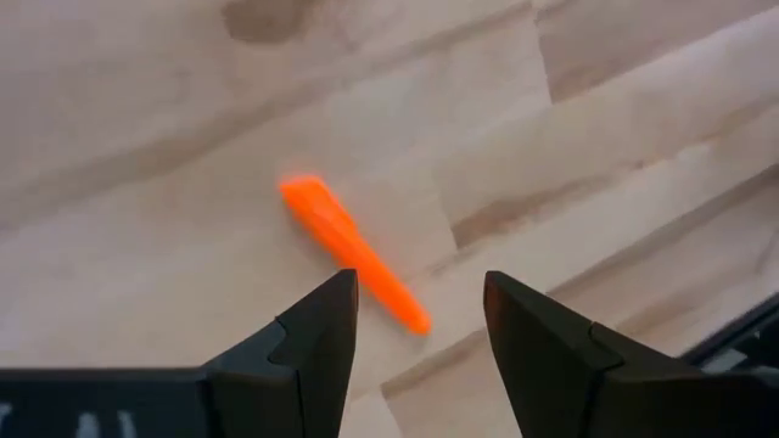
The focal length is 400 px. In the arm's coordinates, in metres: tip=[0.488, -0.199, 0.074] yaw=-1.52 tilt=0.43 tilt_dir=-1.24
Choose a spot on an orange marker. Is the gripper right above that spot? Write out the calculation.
Orange marker: at (312, 202)
Spot straight below the gripper: (364, 242)
Offset right in the picture ≈ -0.020 m
Offset up in the picture ≈ 0.018 m
Picture right, in the arm's axes = (cos(yaw), sin(yaw)) = (cos(-1.52), sin(-1.52)) = (0.051, -0.999)
Picture up, in the arm's axes = (-sin(yaw), cos(yaw)) = (0.999, 0.051)
Move = offset right × picture right + offset up × picture up = -0.020 × (0.051, -0.999) + 0.018 × (0.999, 0.051) = (0.017, 0.021) m
Goal = tip + move = (0.488, -0.199) + (0.017, 0.021) = (0.505, -0.178) m
Distance to move = √(0.017² + 0.021²) = 0.027 m
Lined up (within 0.02 m)? 0.027 ≥ 0.02, so no
